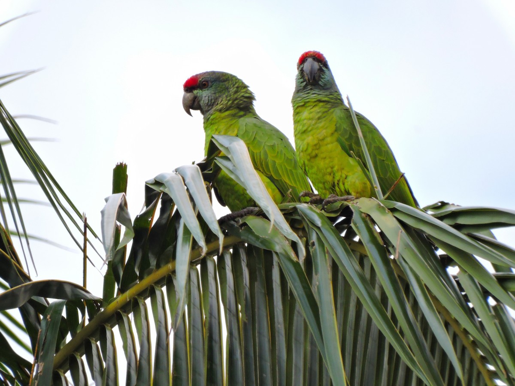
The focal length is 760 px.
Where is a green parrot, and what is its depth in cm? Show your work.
Location: (337, 139)
Endpoints: (298, 61), (410, 205)
Apparent span = √((410 − 298)² + (205 − 61)²) = 182 px
Actual span ≈ 23.0 cm
Depth = focal length × actual span ÷ apparent span = 760 × 23.0 ÷ 182 = 96.0 cm
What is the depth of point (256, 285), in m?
0.607
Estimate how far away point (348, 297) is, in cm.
60.9
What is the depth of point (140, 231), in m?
0.623
